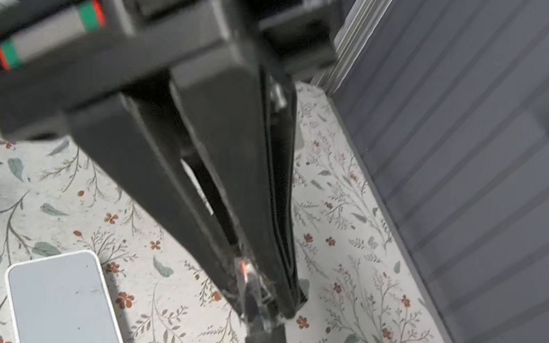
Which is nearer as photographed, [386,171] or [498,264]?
[498,264]

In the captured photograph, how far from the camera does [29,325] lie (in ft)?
0.995

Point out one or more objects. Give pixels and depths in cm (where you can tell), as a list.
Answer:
- small white switch box (64, 316): 31.7 cm
- clear plastic plug (259, 316)

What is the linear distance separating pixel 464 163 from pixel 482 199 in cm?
6.6

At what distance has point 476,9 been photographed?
1.870ft

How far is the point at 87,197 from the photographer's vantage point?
0.423 m

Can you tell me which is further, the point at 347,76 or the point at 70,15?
the point at 347,76

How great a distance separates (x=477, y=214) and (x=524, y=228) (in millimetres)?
72

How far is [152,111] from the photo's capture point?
9.8 centimetres

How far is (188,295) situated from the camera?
0.394 m

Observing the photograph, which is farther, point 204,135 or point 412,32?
point 412,32

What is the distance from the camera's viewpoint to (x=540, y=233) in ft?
1.451

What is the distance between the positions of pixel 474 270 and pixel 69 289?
1.740ft

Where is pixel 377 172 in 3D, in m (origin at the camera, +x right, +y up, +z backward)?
(0.218, -0.004, -0.728)

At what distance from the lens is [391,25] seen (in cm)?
73.7

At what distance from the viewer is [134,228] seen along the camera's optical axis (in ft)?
1.383

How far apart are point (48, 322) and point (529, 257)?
55.7 centimetres

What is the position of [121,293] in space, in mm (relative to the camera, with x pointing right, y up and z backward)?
(-151, -116, -369)
